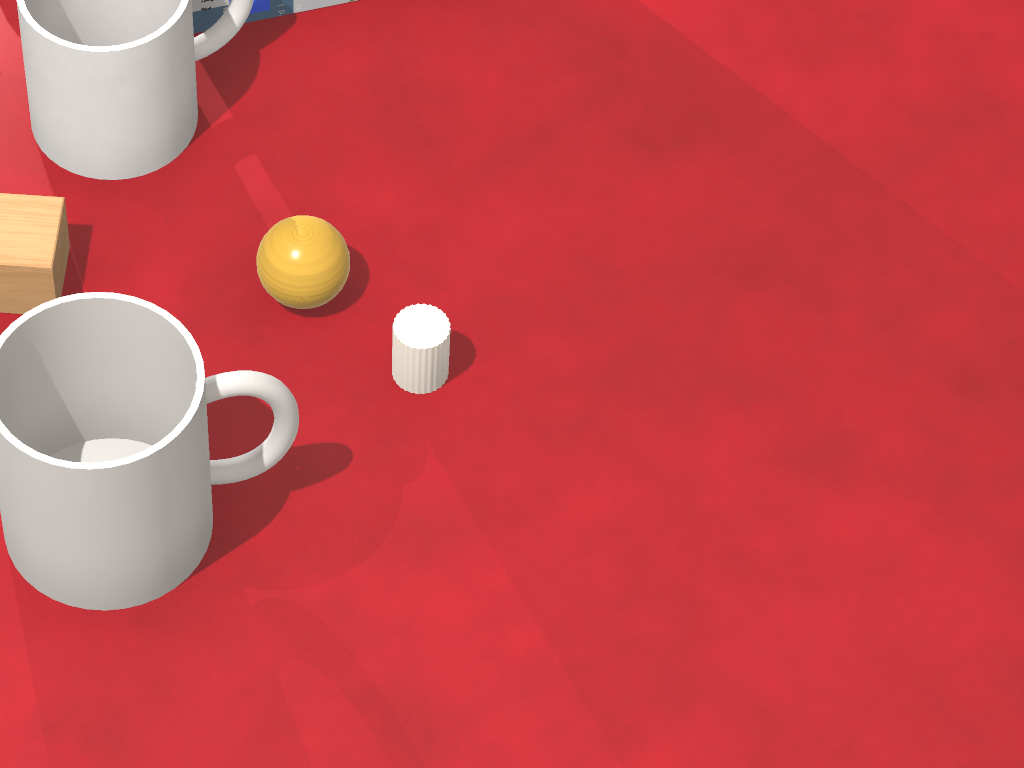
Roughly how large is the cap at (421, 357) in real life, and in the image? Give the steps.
Physical size ≈ 3.8 cm
Edge pixels: (421, 304), (421, 393)
Size in the image = 393 − 304 = 89 px
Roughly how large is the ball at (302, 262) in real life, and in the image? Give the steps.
Physical size ≈ 3.9 cm
Edge pixels: (270, 294), (336, 229)
Size in the image = √((336 − 270)² + (294 − 229)²) = 93 px
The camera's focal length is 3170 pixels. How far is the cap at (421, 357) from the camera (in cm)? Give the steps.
Distance = focal length × physical size ÷ size in the image = 3170 × 3.8 ÷ 89 = 135.3 cm
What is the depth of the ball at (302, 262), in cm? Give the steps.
Distance = focal length × physical size ÷ size in the image = 3170 × 3.9 ÷ 93 = 132.9 cm
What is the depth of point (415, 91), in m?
1.435
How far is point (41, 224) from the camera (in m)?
1.335
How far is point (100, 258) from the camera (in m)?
1.369
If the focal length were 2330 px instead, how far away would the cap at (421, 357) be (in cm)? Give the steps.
Distance = focal length × physical size ÷ size in the image = 2330 × 3.8 ÷ 89 = 99.5 cm
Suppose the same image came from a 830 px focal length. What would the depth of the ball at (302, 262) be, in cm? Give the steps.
Distance = focal length × physical size ÷ size in the image = 830 × 3.9 ÷ 93 = 34.8 cm
